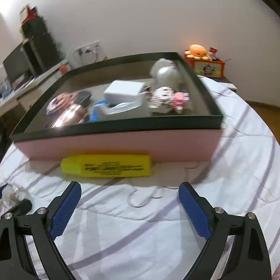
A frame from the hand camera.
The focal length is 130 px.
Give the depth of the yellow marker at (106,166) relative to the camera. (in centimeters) 12 cm
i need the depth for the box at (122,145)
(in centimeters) 11 cm
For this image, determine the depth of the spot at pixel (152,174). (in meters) 0.12 m
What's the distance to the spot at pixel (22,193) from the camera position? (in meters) 0.12 m
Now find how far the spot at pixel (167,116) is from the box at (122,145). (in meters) 0.05 m
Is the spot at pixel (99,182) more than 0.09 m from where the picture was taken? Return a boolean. True
